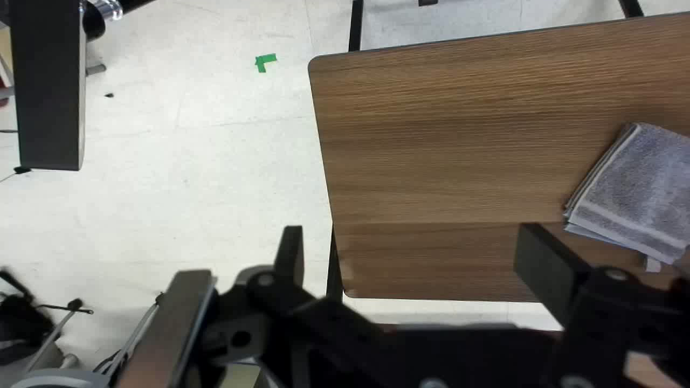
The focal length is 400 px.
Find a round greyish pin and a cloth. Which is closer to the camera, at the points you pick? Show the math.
Round greyish pin: at (266, 279), depth: about 11.2 cm
Cloth: at (637, 189), depth: about 57.5 cm
Comparison: 11.2 < 57.5
Answer: round greyish pin
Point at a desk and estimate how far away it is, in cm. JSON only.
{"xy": [432, 162], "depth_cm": 62.1}
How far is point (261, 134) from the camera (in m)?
1.412
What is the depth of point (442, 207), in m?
0.654
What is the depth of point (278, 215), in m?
1.563
